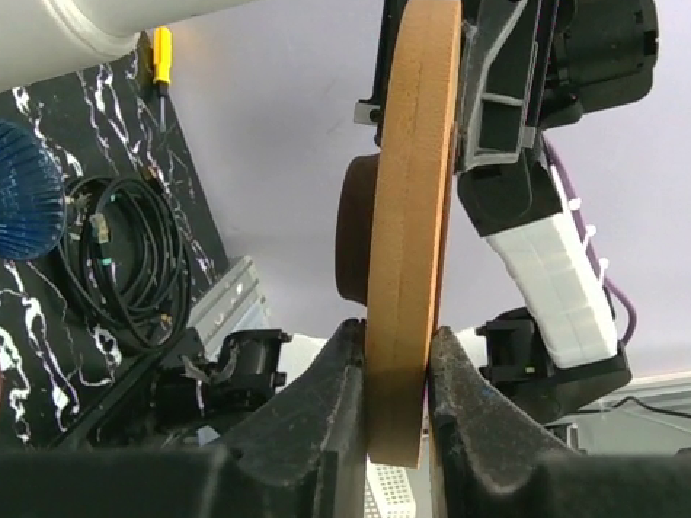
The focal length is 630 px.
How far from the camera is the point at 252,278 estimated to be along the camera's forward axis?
2.993ft

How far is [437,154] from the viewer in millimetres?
112

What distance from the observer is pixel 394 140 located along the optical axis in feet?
0.37

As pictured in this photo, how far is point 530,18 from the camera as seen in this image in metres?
0.25

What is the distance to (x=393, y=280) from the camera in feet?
0.37

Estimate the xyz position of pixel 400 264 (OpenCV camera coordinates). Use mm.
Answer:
(10, 1, 112)

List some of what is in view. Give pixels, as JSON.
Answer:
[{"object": "ring", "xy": [409, 214]}]

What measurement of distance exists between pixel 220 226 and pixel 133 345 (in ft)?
0.92

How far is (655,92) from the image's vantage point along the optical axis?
27.25 inches

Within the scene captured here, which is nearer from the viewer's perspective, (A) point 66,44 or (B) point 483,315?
(A) point 66,44

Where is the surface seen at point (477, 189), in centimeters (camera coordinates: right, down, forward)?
(7.8, -4.1, 36.5)

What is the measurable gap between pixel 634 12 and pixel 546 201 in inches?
4.86

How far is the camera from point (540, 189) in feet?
1.24

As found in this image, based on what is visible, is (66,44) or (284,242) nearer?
(66,44)

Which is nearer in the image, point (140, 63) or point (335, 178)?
point (140, 63)

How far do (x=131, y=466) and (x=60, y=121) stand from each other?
635 mm

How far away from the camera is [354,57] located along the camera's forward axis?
759mm

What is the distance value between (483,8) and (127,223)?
523 mm
